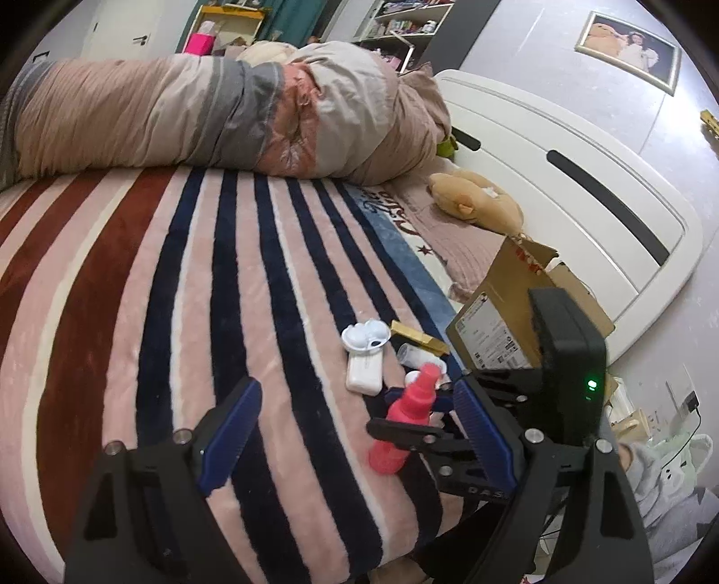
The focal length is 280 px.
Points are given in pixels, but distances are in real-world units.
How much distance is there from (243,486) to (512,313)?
317 millimetres

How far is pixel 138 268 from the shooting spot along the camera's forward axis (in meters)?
0.24

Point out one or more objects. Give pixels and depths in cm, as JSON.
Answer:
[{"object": "open cardboard box", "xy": [517, 310], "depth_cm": 27.8}, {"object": "striped fleece blanket", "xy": [189, 288], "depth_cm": 25.7}, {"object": "rolled duvet", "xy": [216, 112], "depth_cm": 35.9}]

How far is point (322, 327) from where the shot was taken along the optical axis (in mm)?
303

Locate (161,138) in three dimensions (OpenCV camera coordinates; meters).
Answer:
(-0.352, -0.296, 0.328)

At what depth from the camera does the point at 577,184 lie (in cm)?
60.5

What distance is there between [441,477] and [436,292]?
1.190ft

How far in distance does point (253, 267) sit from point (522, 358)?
340mm

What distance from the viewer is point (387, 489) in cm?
19.8

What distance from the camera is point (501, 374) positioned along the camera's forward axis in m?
0.20

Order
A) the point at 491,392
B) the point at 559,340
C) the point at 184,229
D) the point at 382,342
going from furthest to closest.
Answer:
1. the point at 184,229
2. the point at 382,342
3. the point at 491,392
4. the point at 559,340

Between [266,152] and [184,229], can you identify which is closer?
[184,229]

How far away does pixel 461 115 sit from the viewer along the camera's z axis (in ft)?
3.21

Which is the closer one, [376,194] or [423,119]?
[423,119]

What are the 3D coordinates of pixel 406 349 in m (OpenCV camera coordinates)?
(0.055, 0.053, 0.312)

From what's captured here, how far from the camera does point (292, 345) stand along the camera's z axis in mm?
269

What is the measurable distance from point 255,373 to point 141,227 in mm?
270

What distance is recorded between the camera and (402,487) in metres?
0.20
